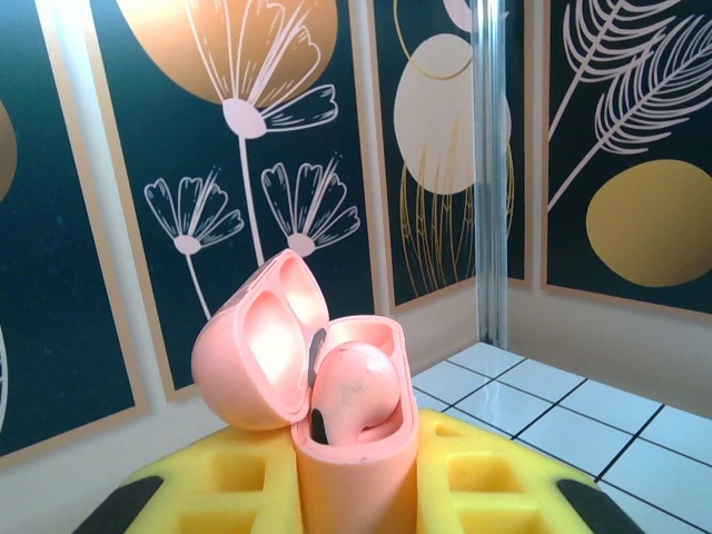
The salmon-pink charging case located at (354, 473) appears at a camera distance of 6.5 cm.
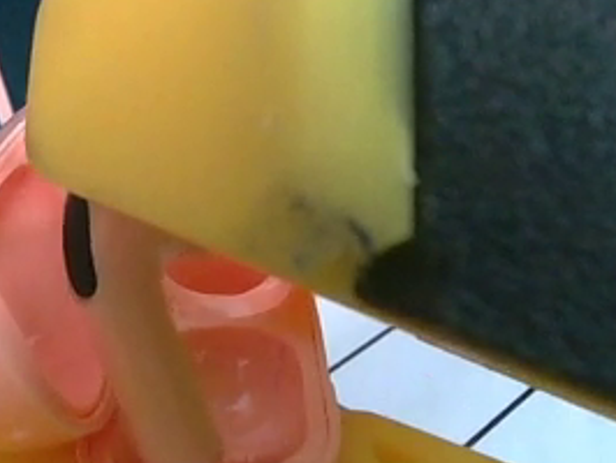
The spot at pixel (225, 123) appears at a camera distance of 4.2 cm.
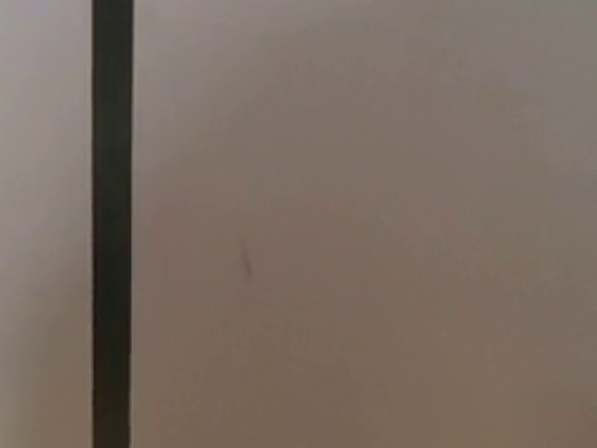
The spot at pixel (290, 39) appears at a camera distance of 8.2 cm.
